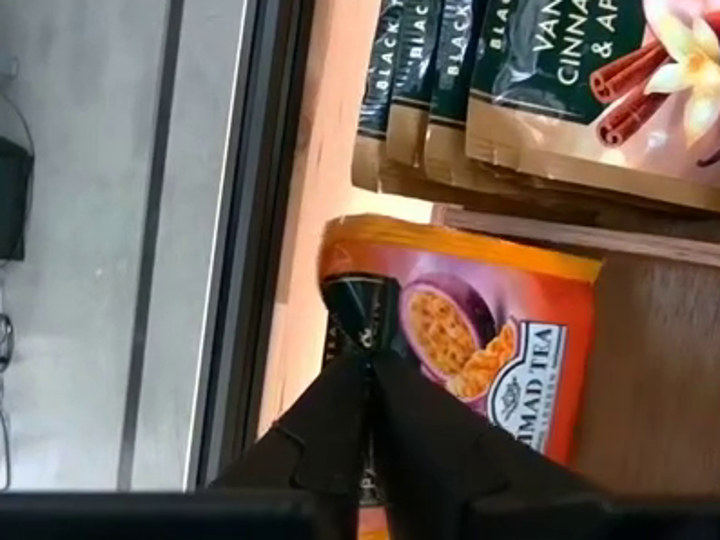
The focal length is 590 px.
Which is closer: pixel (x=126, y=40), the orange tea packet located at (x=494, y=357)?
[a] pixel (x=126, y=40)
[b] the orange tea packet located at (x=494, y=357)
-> b
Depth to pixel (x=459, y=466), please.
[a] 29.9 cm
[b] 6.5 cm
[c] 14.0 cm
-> b
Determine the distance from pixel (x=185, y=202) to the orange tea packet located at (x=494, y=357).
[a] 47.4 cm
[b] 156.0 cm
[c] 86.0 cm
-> b
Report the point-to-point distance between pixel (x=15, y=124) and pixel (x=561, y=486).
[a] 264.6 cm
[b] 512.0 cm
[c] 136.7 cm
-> a
